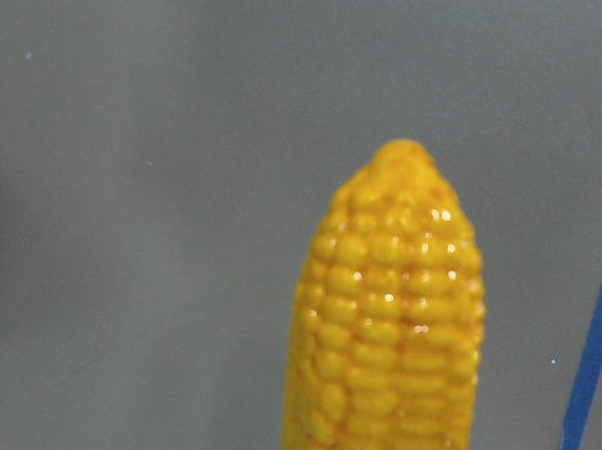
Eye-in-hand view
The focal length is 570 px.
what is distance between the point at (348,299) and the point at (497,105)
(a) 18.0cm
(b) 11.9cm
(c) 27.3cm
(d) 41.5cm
a
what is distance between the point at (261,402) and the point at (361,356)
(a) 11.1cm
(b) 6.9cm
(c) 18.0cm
c
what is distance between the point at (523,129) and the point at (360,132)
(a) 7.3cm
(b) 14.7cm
a
